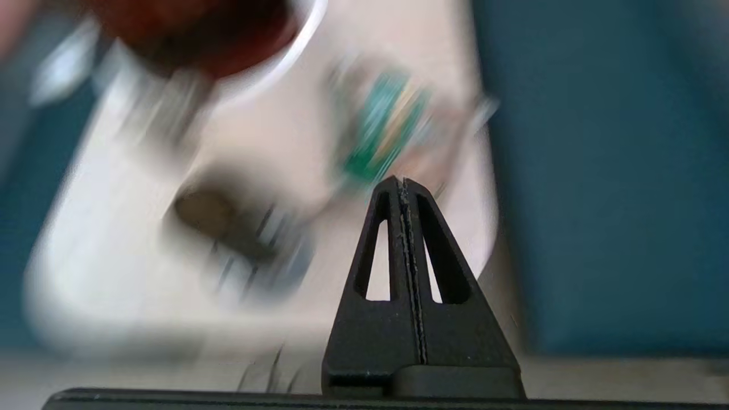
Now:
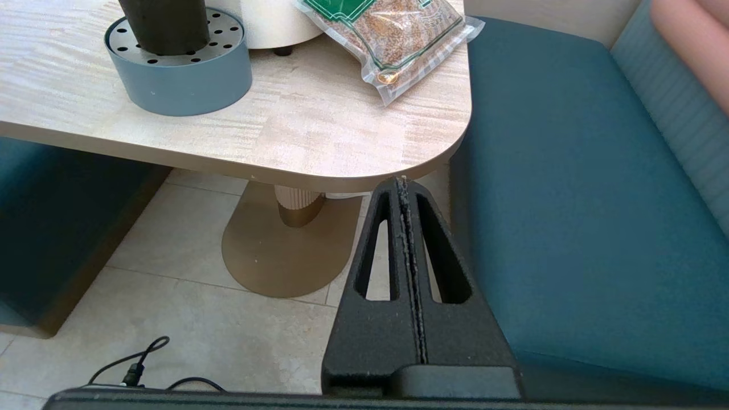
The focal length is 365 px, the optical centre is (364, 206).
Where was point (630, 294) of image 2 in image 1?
[659, 273]
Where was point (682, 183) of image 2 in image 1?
[713, 130]
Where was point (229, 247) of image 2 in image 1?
hidden
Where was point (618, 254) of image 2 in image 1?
[646, 235]
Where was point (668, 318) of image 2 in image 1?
[697, 290]
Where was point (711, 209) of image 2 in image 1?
out of view
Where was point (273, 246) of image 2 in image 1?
hidden
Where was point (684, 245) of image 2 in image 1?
[713, 207]
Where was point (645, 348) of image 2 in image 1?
[674, 324]
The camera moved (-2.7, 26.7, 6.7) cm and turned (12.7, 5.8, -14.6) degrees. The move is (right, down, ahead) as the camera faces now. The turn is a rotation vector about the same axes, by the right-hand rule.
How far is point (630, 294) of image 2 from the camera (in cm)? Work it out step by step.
Match in image 1: (659, 273)
Lens distortion: small
Without the rotation = (659, 273) rotated by (-12.7, -5.8, 14.6) degrees = (589, 424)
Disparity in y = 424 - 294 = 130 px
Pixels from centre = 424 - 206 = 218 px
Depth = (focal length * move down - pixels from centre * move ahead) / disparity = (365 * 26.7 - 218 * 6.7) / 130 = (9745.5 - 1460.6) / 130 = 8284.9 / 130 = 63.7 cm
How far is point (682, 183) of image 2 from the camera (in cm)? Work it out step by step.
Match in image 1: (713, 130)
Lens distortion: too large to triangulate
Estimated depth ≈ 83.8 cm
